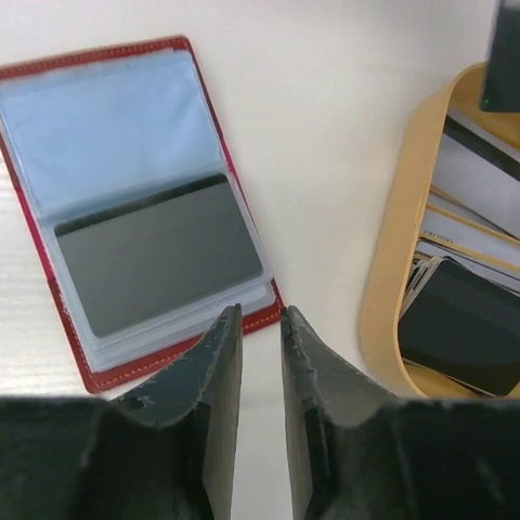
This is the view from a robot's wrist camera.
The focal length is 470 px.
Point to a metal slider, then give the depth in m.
I don't see the metal slider anywhere in the frame.
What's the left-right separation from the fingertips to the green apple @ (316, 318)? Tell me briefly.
I don't see any green apple in this image.
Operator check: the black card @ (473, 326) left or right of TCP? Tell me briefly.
That's right.
